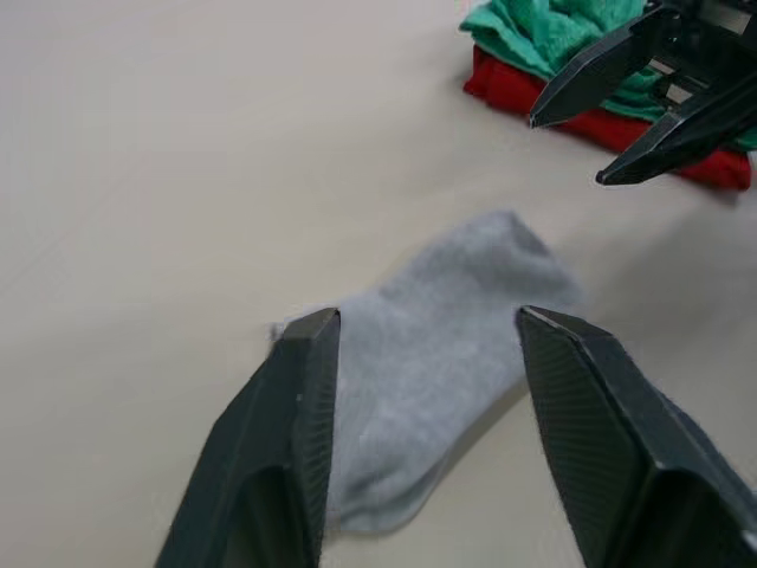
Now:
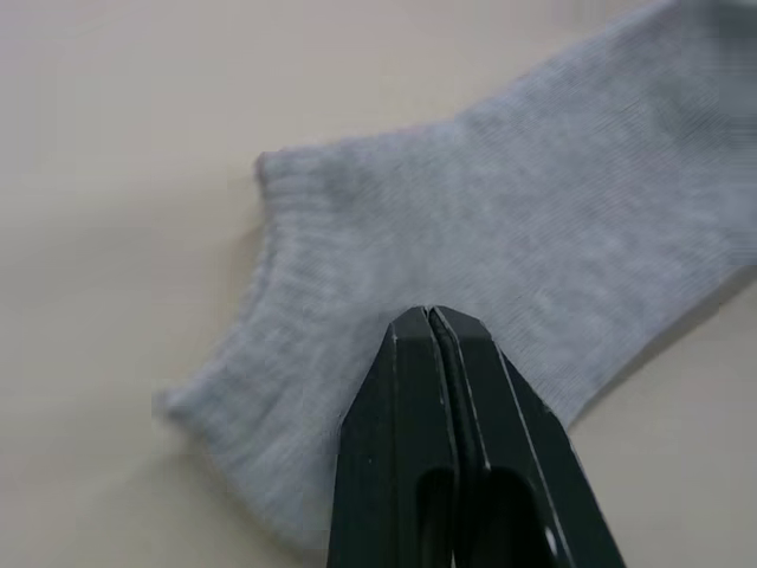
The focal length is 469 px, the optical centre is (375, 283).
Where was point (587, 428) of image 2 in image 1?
[478, 481]
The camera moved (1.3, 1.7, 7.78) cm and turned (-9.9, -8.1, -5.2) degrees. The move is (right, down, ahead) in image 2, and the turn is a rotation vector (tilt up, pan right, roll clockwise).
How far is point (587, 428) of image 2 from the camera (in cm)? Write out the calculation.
Same point in image 1: (478, 481)
Lens distortion: small
Without the rotation = (478, 481) rotated by (9.9, 8.1, 5.2) degrees = (527, 408)
Shift in x = 527 − 587 = -60 px
Pixels from centre = 527 − 375 = 152 px
Depth = (focal length × move right − pixels from centre × move ahead) / shift = (469 × 1.3 − 152 × 7.78) / (-60) = (609.7 − 1182.56) / (-60) = -572.86 / (-60) = 9.5 cm
